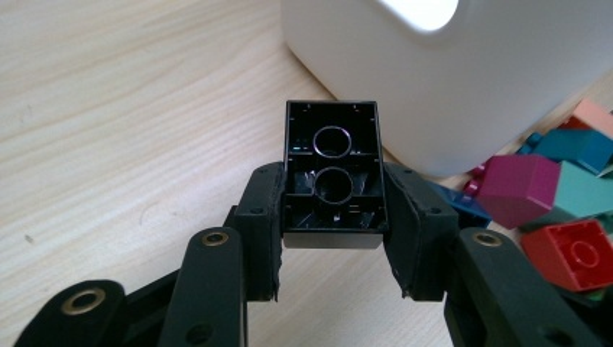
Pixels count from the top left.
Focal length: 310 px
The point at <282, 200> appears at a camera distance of 0.091 m.
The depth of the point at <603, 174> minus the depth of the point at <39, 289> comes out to 0.032 m.
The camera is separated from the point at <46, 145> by 0.180 m.
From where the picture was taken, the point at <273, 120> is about 0.203 m away.
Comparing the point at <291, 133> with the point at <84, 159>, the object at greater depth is the point at <84, 159>.
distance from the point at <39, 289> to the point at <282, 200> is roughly 0.137 m
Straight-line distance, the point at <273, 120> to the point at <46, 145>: 0.132 m.
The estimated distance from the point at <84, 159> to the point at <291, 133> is 0.134 m.
